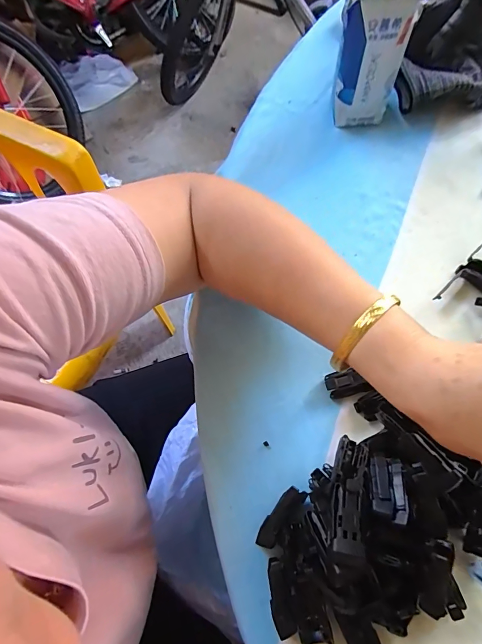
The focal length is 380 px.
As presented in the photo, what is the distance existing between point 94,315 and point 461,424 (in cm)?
20.1

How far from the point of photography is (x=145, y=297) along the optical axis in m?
0.253

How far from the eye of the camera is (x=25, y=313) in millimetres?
192

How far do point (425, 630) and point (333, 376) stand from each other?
0.182 metres

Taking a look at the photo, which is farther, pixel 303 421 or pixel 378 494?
pixel 303 421

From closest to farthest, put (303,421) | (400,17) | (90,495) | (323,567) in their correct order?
1. (323,567)
2. (90,495)
3. (303,421)
4. (400,17)

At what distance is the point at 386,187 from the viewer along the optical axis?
1.219 feet

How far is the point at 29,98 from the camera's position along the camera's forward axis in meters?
1.424

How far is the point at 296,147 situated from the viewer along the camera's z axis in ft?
1.288

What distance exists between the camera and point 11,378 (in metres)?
0.188

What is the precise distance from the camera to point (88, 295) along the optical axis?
21.5 centimetres

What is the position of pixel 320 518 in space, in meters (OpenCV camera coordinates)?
(0.050, 0.126, 0.221)

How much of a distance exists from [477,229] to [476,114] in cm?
13.0

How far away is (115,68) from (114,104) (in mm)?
150

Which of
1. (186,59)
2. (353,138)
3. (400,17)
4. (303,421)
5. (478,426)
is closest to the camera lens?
(478,426)

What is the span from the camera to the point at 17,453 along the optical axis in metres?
0.190

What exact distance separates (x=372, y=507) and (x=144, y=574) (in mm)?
191

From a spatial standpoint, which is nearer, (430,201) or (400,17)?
(400,17)

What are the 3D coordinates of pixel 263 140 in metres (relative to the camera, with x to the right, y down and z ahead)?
(0.020, -0.162, 0.389)

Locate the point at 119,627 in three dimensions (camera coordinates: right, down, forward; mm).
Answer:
(-83, 208, 226)

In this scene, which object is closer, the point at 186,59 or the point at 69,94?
the point at 69,94

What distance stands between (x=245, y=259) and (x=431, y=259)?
180mm

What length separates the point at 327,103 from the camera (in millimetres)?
413
